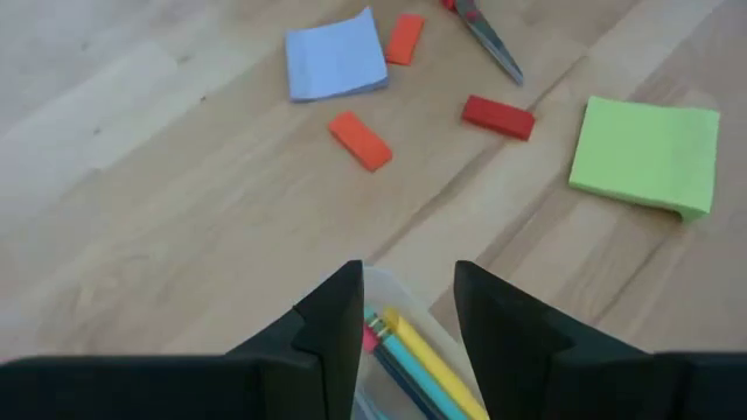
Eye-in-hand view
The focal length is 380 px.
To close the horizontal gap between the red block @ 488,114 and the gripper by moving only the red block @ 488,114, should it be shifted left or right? Left.
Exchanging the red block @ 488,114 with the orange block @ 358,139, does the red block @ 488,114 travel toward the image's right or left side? Left.
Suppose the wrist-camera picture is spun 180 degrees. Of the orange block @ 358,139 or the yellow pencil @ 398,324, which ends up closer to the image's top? The yellow pencil.
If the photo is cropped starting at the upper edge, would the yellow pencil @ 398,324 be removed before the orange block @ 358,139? No.
